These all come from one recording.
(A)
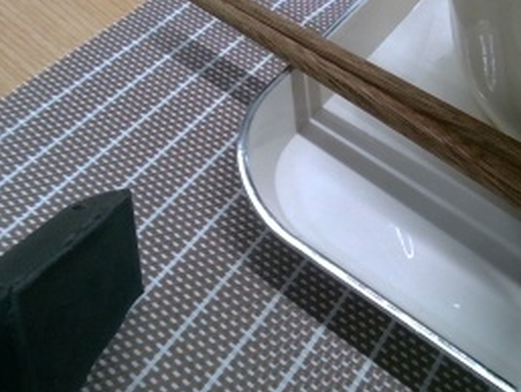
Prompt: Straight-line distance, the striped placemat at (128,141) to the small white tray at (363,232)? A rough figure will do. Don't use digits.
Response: Seven centimetres.

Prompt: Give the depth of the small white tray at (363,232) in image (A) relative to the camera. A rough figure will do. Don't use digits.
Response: Eleven centimetres.

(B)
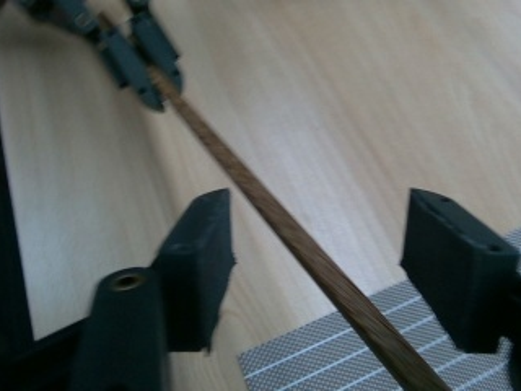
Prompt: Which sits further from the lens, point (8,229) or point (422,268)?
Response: Point (8,229).

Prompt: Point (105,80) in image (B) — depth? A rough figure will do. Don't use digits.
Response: Twenty-seven centimetres.

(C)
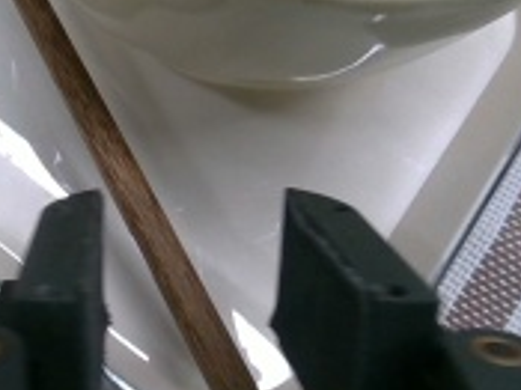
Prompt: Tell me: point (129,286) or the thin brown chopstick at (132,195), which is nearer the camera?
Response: The thin brown chopstick at (132,195).

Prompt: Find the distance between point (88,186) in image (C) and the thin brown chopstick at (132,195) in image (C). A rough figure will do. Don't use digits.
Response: Four centimetres.

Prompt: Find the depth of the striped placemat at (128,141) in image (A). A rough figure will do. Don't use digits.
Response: Thirteen centimetres.

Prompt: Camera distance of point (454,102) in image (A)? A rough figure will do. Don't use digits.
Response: Thirteen centimetres.

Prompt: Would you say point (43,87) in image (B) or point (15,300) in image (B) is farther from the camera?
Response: Point (43,87) in image (B).

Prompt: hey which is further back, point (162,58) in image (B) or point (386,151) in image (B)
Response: Point (386,151) in image (B).

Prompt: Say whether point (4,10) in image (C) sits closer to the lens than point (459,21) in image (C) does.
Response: No.

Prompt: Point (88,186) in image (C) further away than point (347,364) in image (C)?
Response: Yes.

